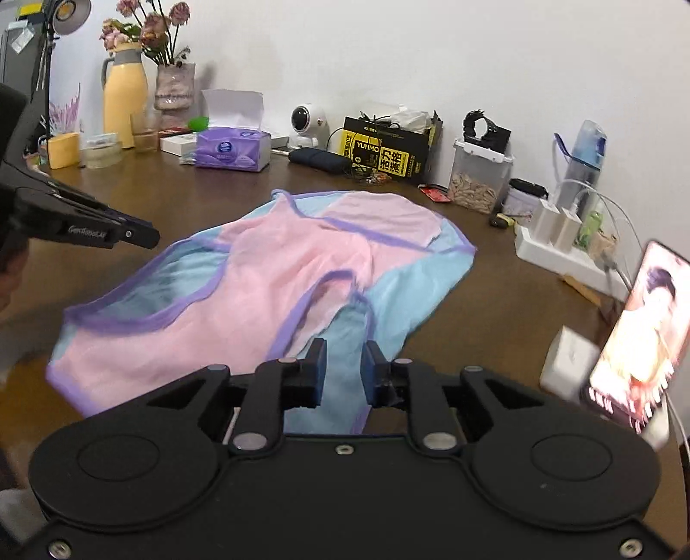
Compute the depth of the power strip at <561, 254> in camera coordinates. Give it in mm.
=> 400
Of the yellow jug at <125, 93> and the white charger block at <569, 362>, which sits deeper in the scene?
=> yellow jug
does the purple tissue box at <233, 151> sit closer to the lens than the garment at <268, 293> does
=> no
